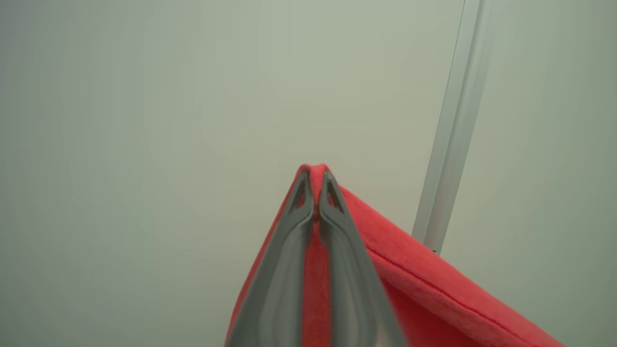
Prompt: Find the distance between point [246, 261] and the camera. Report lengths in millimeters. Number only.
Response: 325

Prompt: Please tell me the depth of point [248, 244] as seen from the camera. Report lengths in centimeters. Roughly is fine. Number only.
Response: 32

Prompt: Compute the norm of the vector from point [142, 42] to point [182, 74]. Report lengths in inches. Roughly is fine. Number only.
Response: 2

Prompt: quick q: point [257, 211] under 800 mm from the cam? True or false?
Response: True.

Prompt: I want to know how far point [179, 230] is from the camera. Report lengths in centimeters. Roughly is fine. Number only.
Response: 30

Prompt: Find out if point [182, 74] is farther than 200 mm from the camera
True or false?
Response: True.

